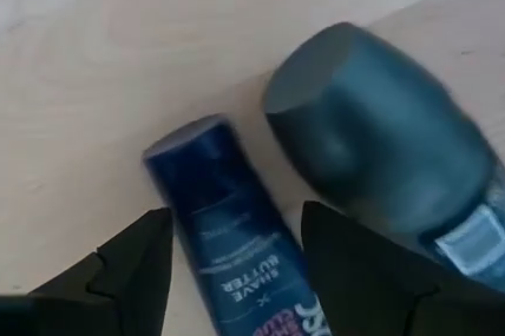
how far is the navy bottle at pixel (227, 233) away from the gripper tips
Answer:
0.6 cm
